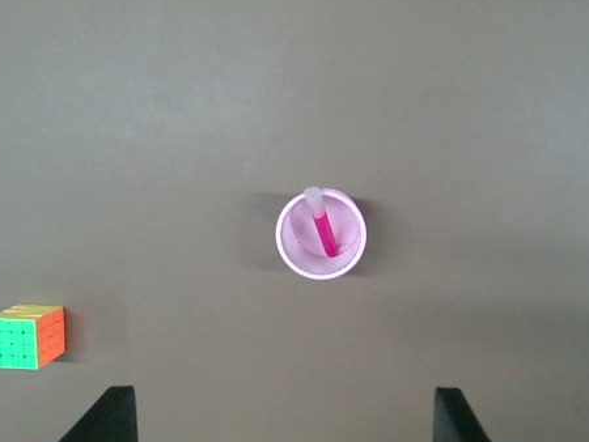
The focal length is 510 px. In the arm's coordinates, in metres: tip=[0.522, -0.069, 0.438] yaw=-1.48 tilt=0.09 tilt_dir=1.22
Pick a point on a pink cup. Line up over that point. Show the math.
Pink cup: pixel (297, 241)
Going straight down, the gripper lands at: (335, 272)
Offset right in the image ≈ -0.047 m
Offset up in the image ≈ 0.026 m
Image right, in the arm's axes = (cos(yaw), sin(yaw)) = (cos(-1.48), sin(-1.48)) = (0.091, -0.996)
Image up, in the arm's axes = (-sin(yaw), cos(yaw)) = (0.996, 0.091)
Move = offset right × image right + offset up × image up = -0.047 × (0.091, -0.996) + 0.026 × (0.996, 0.091) = (0.022, 0.049) m
New position = tip + move = (0.522, -0.069) + (0.022, 0.049) = (0.544, -0.020) m
Length of the move = √(0.022² + 0.049²) = 0.054 m
Lined up to begin with (within 0.02 m)? 0.054 ≥ 0.02, so no
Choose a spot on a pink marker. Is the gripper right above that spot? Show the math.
Pink marker: pixel (316, 203)
Going straight down, the gripper lands at: (335, 272)
Offset right in the image ≈ -0.017 m
Offset up in the image ≈ 0.069 m
Image right, in the arm's axes = (cos(yaw), sin(yaw)) = (cos(-1.48), sin(-1.48)) = (0.091, -0.996)
Image up, in the arm's axes = (-sin(yaw), cos(yaw)) = (0.996, 0.091)
Move = offset right × image right + offset up × image up = -0.017 × (0.091, -0.996) + 0.069 × (0.996, 0.091) = (0.067, 0.023) m
New position = tip + move = (0.522, -0.069) + (0.067, 0.023) = (0.589, -0.046) m
Length of the move = √(0.067² + 0.023²) = 0.071 m
Lined up (within 0.02 m)? 0.071 ≥ 0.02, so no
